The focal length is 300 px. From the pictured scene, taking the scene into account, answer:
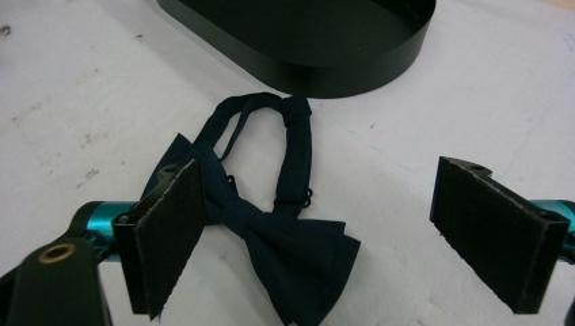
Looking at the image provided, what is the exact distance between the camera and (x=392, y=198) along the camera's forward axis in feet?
0.538

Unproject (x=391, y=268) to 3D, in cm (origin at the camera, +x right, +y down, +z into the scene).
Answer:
(5.2, 5.2, 14.5)

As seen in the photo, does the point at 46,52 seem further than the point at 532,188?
Yes

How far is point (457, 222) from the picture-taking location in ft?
0.282

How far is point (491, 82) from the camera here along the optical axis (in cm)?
20.0

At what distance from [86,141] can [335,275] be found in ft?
0.635

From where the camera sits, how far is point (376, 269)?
0.146 meters

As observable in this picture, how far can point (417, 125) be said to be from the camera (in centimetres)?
18.8

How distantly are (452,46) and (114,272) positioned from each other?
0.885 feet

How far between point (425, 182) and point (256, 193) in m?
0.097

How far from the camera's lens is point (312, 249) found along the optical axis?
133 millimetres

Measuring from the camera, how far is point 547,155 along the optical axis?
168 millimetres

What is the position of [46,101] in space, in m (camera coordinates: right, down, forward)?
(-0.194, -0.049, 0.236)

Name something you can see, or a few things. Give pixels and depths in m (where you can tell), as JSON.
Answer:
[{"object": "black oval tray", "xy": [305, 41], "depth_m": 0.240}, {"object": "dark navy bow tie", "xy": [271, 224]}]

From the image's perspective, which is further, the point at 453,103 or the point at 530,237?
the point at 453,103

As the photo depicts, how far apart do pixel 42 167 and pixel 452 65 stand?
0.296 meters

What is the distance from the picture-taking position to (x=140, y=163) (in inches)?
7.62

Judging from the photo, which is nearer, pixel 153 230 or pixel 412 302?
pixel 153 230
